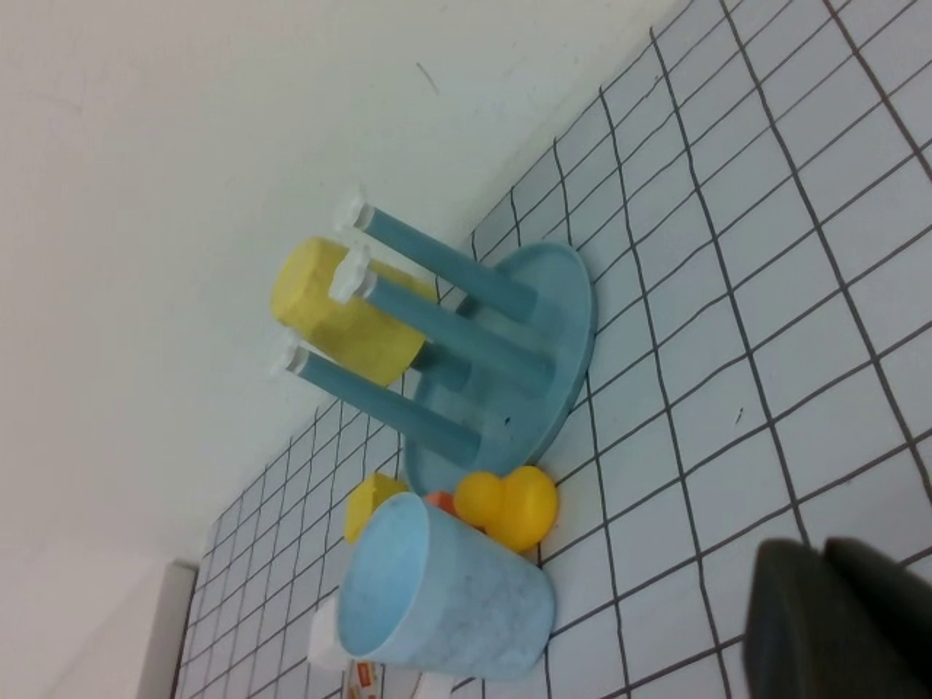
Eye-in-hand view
Operator: Width of the cup please. I need it in meters. Answer in JSON.
Robot: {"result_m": 0.061}
Operator: What's nearer the camera in this picture, the small yellow toy or the cup? Answer in JSON.
Robot: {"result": "cup"}
Operator: What's the length of the vector from the small yellow toy at (508, 503) to the cup at (444, 597) (meters)? Answer in JSON.
Robot: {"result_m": 0.075}
Operator: Measure the cup for me, longest side. I need it in meters. Answer in JSON.
Robot: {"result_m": 0.094}
